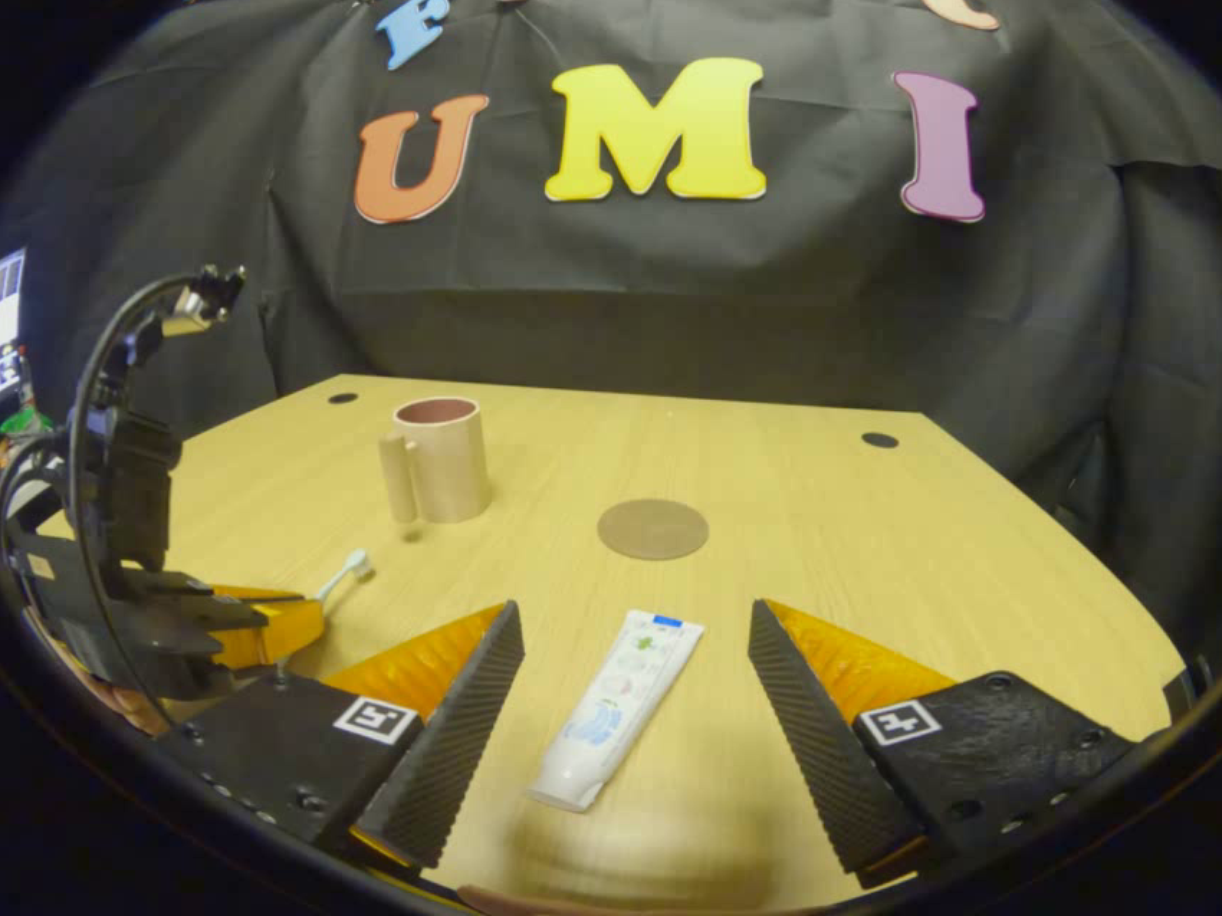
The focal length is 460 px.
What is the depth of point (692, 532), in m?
0.38
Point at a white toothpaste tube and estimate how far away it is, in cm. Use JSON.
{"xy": [614, 709], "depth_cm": 19.3}
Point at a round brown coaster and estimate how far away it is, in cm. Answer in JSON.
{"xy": [651, 531], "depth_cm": 38.4}
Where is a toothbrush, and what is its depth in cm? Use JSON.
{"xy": [354, 564], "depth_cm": 27.6}
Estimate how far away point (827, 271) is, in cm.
63.9
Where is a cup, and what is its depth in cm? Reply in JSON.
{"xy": [440, 459], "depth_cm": 35.2}
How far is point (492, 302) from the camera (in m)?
0.75
